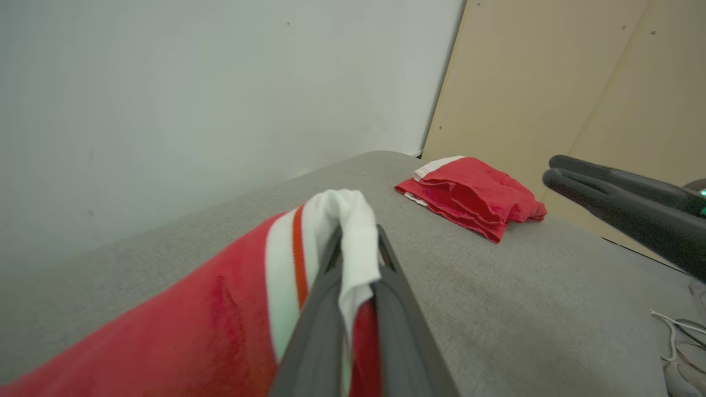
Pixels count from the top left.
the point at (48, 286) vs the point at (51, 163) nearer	the point at (48, 286)
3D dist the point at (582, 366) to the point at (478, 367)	9.6 cm
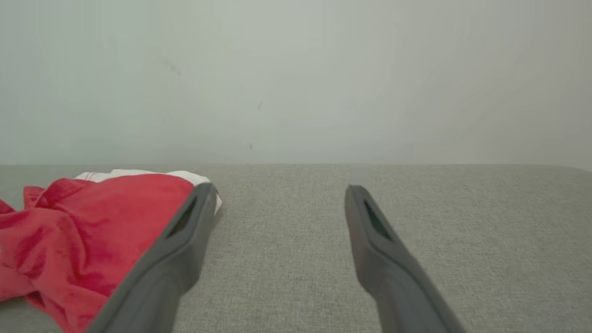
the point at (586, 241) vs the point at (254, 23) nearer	the point at (586, 241)
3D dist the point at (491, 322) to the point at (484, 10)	51.5 cm
